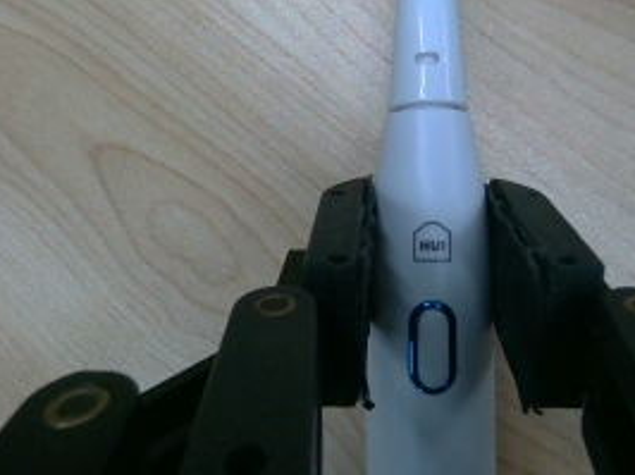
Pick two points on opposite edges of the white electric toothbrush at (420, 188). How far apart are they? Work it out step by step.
Physical size: about 1.9 cm
Opposite edges: (375, 188), (483, 188)
Size in pixels = 483 - 375 = 108 px
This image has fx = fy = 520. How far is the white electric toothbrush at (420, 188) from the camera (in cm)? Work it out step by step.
Distance = focal length * physical size / size in pixels = 520 * 1.9 / 108 = 9.1 cm
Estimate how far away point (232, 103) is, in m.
0.118
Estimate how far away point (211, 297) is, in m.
0.117
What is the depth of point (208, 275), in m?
0.118
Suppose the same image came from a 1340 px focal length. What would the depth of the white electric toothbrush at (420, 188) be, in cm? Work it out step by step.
Distance = focal length * physical size / size in pixels = 1340 * 1.9 / 108 = 23.6 cm
